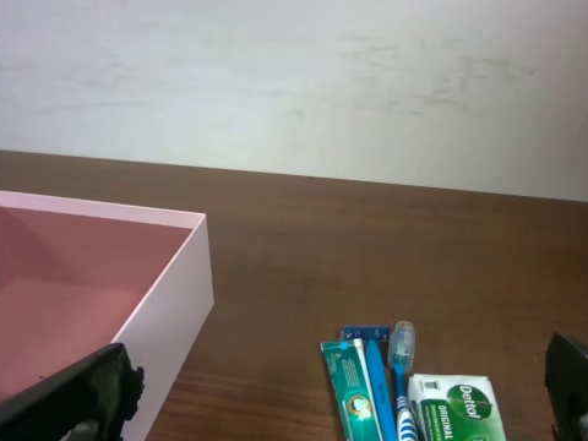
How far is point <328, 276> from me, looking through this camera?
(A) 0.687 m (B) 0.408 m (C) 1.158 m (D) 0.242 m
B
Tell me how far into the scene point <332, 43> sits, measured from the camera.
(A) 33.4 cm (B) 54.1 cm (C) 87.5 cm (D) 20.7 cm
B
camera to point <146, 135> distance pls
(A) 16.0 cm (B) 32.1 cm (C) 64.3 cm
C
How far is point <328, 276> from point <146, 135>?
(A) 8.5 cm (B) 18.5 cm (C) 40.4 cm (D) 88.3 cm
C
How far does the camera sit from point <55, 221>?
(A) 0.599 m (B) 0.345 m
B
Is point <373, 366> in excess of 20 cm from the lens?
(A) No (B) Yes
B
